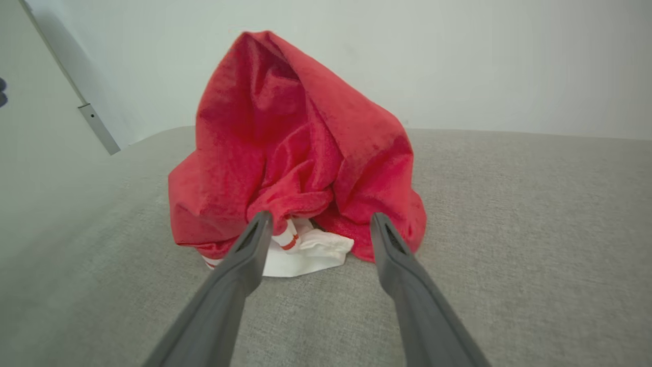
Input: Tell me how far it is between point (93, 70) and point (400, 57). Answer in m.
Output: About 1.183 metres.
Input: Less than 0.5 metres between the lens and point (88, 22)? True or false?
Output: False.
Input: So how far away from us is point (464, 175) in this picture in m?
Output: About 0.245 metres.
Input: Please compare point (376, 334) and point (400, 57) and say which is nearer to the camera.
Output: Point (376, 334).
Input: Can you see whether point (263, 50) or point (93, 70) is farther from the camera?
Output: Point (93, 70).
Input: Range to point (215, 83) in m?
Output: About 0.155 metres.
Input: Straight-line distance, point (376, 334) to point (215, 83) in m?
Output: About 0.184 metres.
